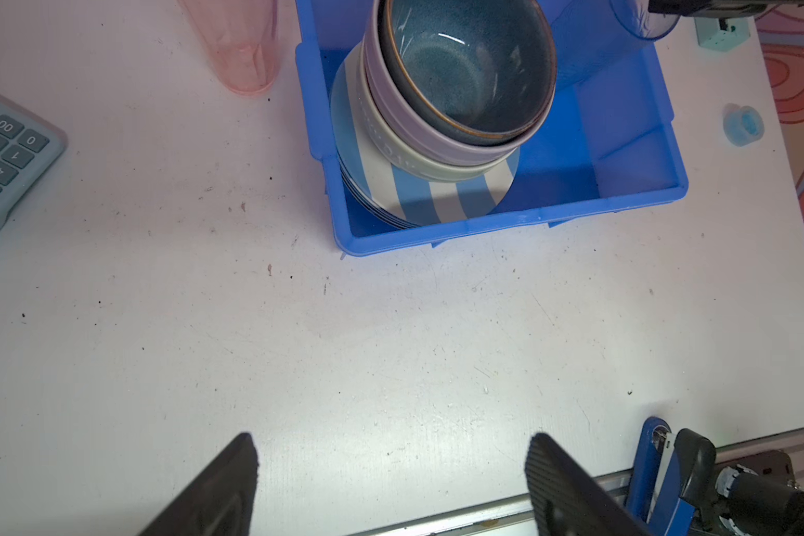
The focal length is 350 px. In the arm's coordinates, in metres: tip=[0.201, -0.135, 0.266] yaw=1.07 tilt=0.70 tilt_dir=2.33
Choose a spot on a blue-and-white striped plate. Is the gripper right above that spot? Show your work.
Blue-and-white striped plate: pixel (422, 202)
Where the gripper would land: (321, 366)
Gap right in the picture ≈ 0.087 m
Gap up in the picture ≈ 0.145 m
Picture right, in the arm's axes = (cos(yaw), sin(yaw)) = (cos(1.07), sin(1.07)) = (0.480, 0.877)
Picture up, in the arm's axes = (-sin(yaw), cos(yaw)) = (-0.877, 0.480)
Move = gap right · picture right + gap up · picture up = 0.087 · (0.480, 0.877) + 0.145 · (-0.877, 0.480) = (-0.085, 0.146) m
New position = tip + move = (0.201, -0.135) + (-0.085, 0.146) = (0.116, 0.011) m
Distance to move = √((-0.085)² + 0.146²) = 0.169 m
Lined up (within 0.02 m)? 0.169 ≥ 0.02, so no
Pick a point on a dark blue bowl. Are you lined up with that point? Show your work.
Dark blue bowl: pixel (467, 48)
Where the gripper would land: (321, 366)
Gap right in the picture ≈ 0.112 m
Gap up in the picture ≈ 0.263 m
Picture right, in the arm's axes = (cos(yaw), sin(yaw)) = (cos(1.07), sin(1.07)) = (0.480, 0.877)
Picture up, in the arm's axes = (-sin(yaw), cos(yaw)) = (-0.877, 0.480)
Move = gap right · picture right + gap up · picture up = 0.112 · (0.480, 0.877) + 0.263 · (-0.877, 0.480) = (-0.177, 0.224) m
New position = tip + move = (0.201, -0.135) + (-0.177, 0.224) = (0.024, 0.089) m
Distance to move = √((-0.177)² + 0.224²) = 0.285 m
Lined up (within 0.02 m)? 0.285 ≥ 0.02, so no
